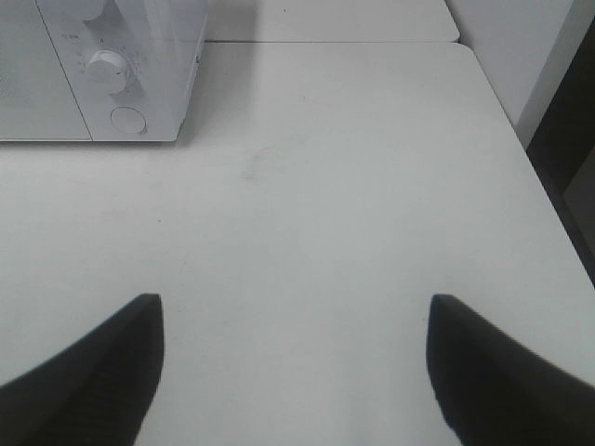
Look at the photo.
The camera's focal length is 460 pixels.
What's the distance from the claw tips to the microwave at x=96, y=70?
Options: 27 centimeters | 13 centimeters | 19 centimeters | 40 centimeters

40 centimeters

